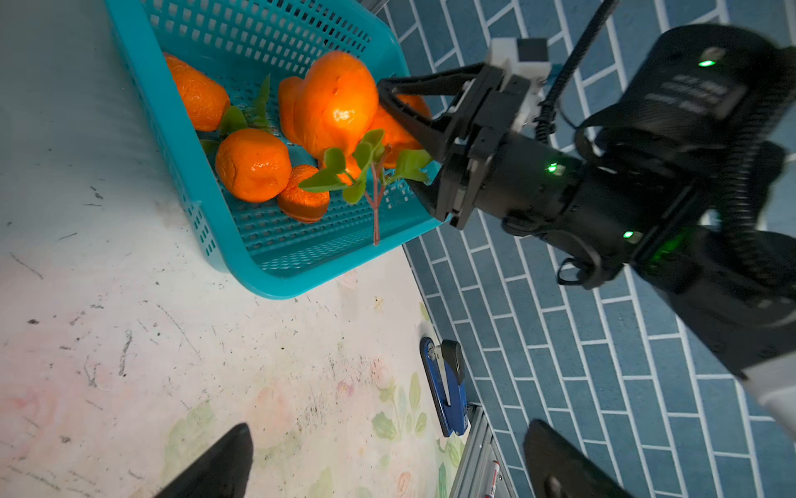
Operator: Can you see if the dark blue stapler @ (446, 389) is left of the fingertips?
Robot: no
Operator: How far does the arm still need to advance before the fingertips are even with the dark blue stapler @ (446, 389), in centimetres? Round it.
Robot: roughly 27 cm
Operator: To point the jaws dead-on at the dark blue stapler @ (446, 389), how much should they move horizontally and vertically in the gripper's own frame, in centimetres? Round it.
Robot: 10 cm to the right, then 30 cm down
